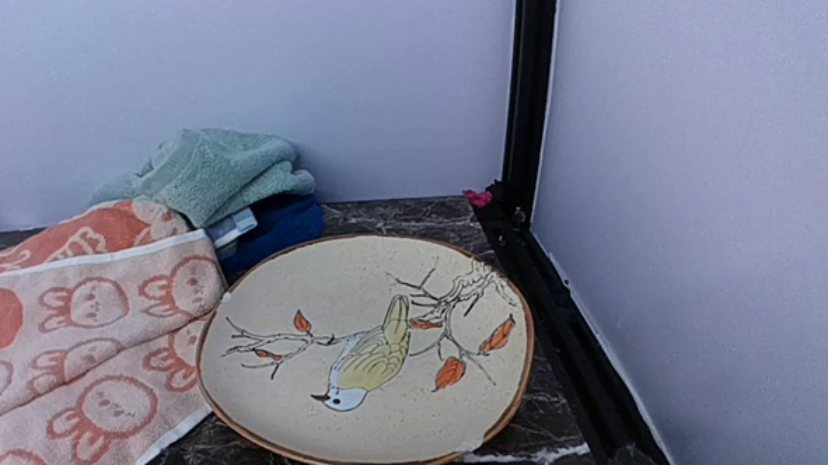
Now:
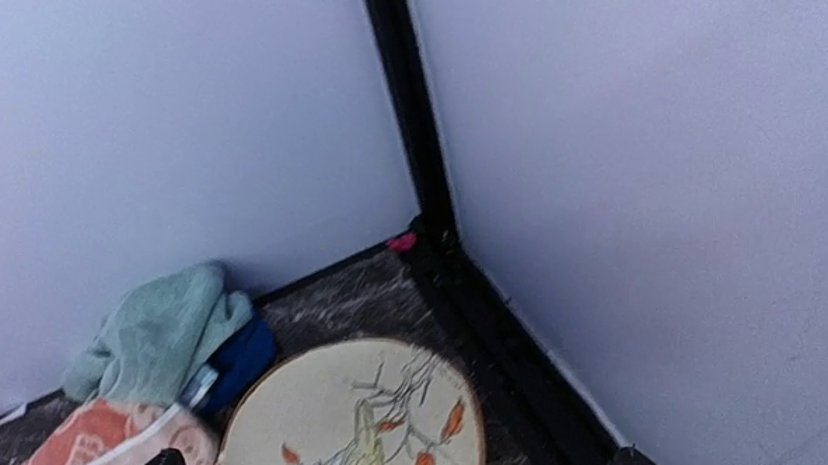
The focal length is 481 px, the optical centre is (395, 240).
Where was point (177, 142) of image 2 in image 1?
[306, 10]
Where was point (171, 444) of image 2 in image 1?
[176, 269]
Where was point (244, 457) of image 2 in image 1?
[249, 309]
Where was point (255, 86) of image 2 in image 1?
out of view
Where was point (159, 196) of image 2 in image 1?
[267, 54]
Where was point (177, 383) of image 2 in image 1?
[215, 205]
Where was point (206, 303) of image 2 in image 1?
[276, 152]
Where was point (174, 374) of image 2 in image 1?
[219, 190]
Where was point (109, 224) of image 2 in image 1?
[208, 63]
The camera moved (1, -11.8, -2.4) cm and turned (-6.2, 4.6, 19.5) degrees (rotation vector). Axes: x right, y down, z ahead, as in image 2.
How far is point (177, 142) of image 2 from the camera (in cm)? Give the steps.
Match in image 1: (306, 10)
Lens distortion: too large to triangulate
Depth by eye: about 38.9 cm
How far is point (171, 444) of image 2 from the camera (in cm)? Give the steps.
Match in image 1: (176, 269)
Lens distortion: too large to triangulate
Depth by eye: about 32.3 cm
